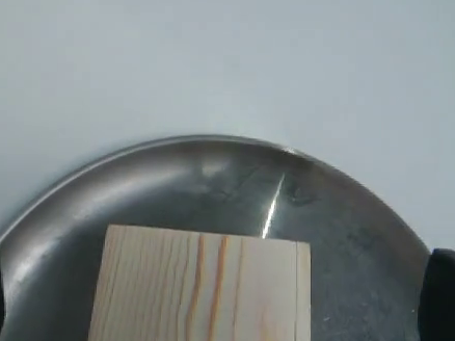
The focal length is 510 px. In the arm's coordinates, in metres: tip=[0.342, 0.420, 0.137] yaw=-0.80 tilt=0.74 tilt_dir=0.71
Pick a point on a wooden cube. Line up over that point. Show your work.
Wooden cube: pixel (203, 283)
Going straight down, the gripper lands at: (195, 331)
Error right in the image ~ 0.003 m
Error up in the image ~ 0.017 m
Image right, in the arm's axes = (cos(yaw), sin(yaw)) = (cos(-0.80), sin(-0.80)) = (0.697, -0.717)
Image up, in the arm's axes = (-sin(yaw), cos(yaw)) = (0.717, 0.697)
Move = error right * image right + error up * image up = 0.003 * (0.697, -0.717) + 0.017 * (0.717, 0.697) = (0.014, 0.010) m
Target = tip + move = (0.342, 0.420) + (0.014, 0.010) = (0.356, 0.430) m
Distance to move = sqrt(0.014**2 + 0.010**2) = 0.017 m
Lined up before the move (within 0.02 m)? 0.017 < 0.02, so yes
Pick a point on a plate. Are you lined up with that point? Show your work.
Plate: pixel (186, 163)
Going straight down, the gripper lands at: (195, 331)
Error right in the image ~ -0.001 m
Error up in the image ~ 0.096 m
Image right, in the arm's axes = (cos(yaw), sin(yaw)) = (cos(-0.80), sin(-0.80)) = (0.697, -0.717)
Image up, in the arm's axes = (-sin(yaw), cos(yaw)) = (0.717, 0.697)
Move = error right * image right + error up * image up = -0.001 * (0.697, -0.717) + 0.096 * (0.717, 0.697) = (0.068, 0.068) m
Target = tip + move = (0.342, 0.420) + (0.068, 0.068) = (0.410, 0.488) m
Distance to move = sqrt(0.068**2 + 0.068**2) = 0.096 m
Lined up (within 0.02 m)? 0.096 >= 0.02, so no
